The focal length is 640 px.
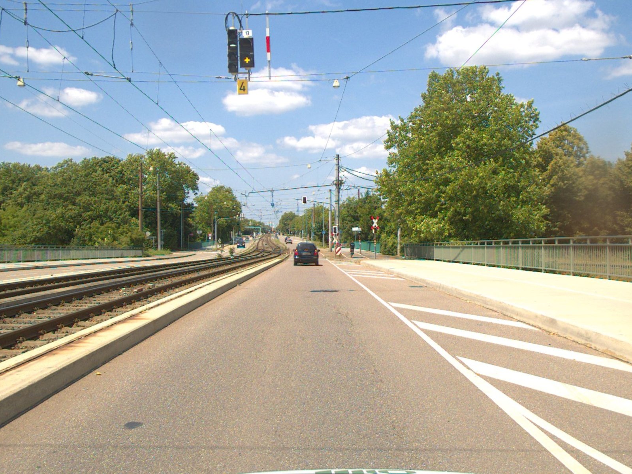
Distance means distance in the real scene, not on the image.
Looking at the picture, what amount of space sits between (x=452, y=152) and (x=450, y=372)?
41.0 metres

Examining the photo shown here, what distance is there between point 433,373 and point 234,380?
7.48 feet

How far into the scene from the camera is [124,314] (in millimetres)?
11338

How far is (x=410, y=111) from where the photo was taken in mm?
51084

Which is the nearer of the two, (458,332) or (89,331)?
(89,331)

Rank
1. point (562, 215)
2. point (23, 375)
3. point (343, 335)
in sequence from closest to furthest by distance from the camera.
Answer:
point (23, 375), point (343, 335), point (562, 215)

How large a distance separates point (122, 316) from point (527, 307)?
24.3 feet

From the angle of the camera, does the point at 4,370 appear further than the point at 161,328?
No

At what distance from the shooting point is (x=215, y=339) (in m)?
9.61

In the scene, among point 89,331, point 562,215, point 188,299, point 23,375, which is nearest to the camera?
point 23,375

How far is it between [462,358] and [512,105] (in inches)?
1756

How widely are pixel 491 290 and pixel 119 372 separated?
35.1 feet

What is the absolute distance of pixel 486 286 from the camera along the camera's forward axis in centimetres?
1692

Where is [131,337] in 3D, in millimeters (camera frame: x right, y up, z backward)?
(-2548, -1325, -8892)

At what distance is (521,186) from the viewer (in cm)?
4722

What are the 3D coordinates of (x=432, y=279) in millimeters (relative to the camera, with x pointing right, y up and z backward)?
(3916, -1361, -21379)

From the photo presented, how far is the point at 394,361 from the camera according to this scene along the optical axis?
313 inches

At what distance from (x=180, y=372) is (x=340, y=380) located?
5.97 feet

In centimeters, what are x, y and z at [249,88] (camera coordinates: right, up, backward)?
(-181, 382, -1727)

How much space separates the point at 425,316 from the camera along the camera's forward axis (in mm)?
12467

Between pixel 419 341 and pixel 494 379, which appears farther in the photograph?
pixel 419 341

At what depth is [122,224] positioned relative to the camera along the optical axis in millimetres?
80389

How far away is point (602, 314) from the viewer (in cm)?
1060
